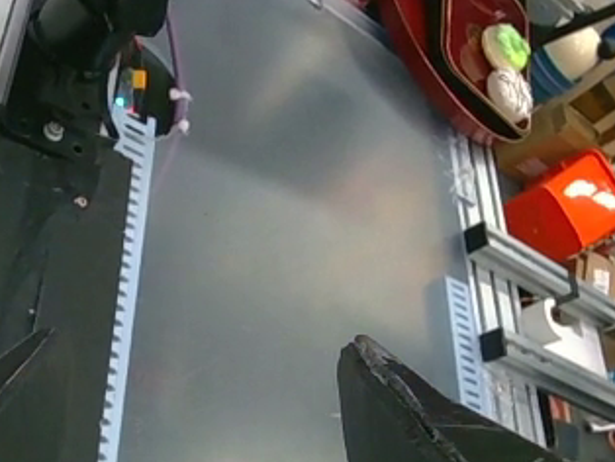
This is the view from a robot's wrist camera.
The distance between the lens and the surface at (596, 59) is 2.733 metres.
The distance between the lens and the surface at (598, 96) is 3.276 metres.
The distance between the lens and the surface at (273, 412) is 0.536 metres.
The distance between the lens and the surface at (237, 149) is 0.641 metres.
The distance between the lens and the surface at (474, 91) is 0.926 metres.
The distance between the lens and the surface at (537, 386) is 0.797 metres.
